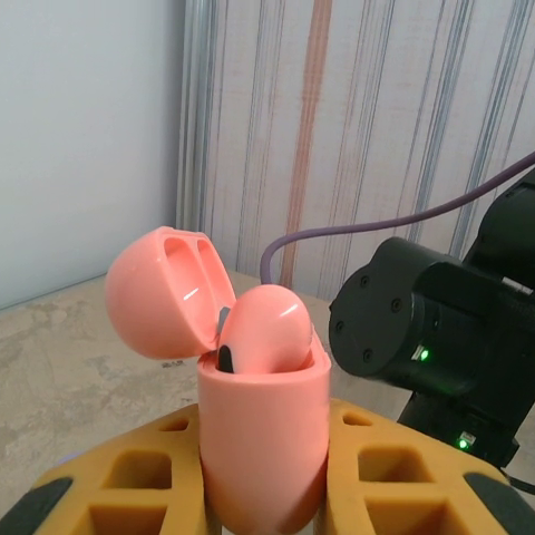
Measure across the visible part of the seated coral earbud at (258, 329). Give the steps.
Actual span ~ 1.4 cm
Opposite edges: (222, 329), (312, 329)
Apparent span = 312 - 222 = 90 px
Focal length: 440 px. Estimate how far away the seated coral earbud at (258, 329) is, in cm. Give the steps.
Depth = focal length * actual span / apparent span = 440 * 1.4 / 90 = 6.8 cm
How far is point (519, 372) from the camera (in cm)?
22.0
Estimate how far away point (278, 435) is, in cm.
6.0
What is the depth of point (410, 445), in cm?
6.9
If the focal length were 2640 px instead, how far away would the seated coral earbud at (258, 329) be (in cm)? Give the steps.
Depth = focal length * actual span / apparent span = 2640 * 1.4 / 90 = 41.1 cm
